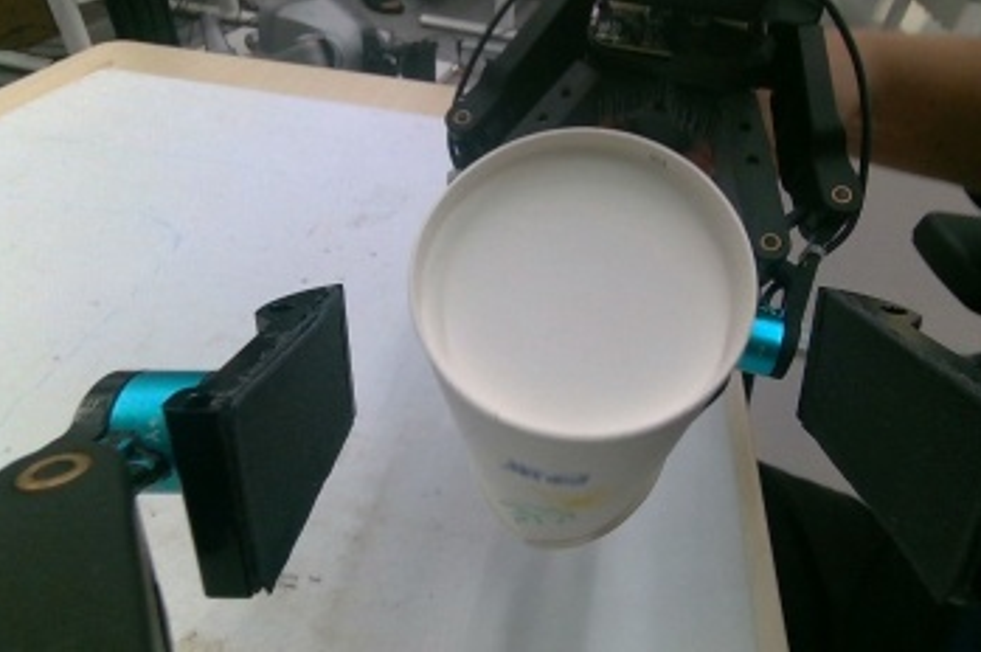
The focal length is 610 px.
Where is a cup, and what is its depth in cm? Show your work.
Location: (586, 282)
Endpoints: (441, 385), (751, 260)
Span in pixels = sqrt((751 - 441)^2 + (385 - 260)^2) = 334 px
Real span: about 5.4 cm
Depth = focal length * real span / span in pixels = 610 * 5.4 / 334 = 9.9 cm
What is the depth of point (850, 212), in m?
0.155
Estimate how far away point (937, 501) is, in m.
0.074
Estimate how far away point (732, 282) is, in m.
0.101
